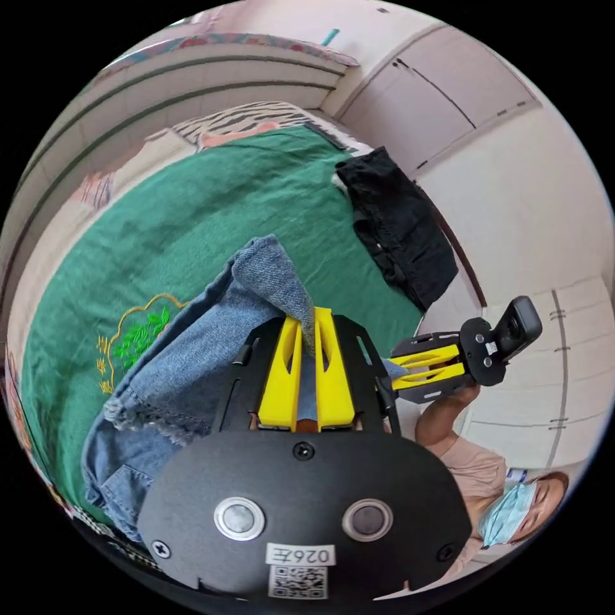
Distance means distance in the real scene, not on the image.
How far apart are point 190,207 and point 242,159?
21.1 cm

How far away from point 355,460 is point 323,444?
1.2cm

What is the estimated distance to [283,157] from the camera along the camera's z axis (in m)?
0.432

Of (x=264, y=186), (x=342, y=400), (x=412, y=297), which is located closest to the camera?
(x=342, y=400)

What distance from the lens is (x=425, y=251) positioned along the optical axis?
1.863 ft

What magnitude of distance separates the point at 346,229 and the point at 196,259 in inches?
15.99

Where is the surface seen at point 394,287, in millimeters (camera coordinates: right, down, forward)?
(273, -83, 541)

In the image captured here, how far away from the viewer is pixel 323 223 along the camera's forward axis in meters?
0.460

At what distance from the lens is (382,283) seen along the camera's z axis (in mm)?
521

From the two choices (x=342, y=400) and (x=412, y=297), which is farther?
(x=412, y=297)

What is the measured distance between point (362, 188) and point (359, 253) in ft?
0.672

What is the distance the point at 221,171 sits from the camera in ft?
1.128

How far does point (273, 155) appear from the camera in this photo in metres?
0.414

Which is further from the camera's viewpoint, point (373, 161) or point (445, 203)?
point (445, 203)

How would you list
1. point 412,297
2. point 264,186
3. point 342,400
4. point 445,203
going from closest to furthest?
point 342,400 → point 264,186 → point 412,297 → point 445,203

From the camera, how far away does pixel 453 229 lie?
192.1 cm

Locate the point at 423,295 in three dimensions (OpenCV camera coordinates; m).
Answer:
(0.392, -0.060, 0.549)

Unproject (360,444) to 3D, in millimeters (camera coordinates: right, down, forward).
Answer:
(17, 43, 48)

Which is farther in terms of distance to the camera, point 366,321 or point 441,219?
point 441,219

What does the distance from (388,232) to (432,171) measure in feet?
7.263

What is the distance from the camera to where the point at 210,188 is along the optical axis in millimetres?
333

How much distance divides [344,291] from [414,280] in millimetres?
284

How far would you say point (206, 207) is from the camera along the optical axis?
33.2 centimetres
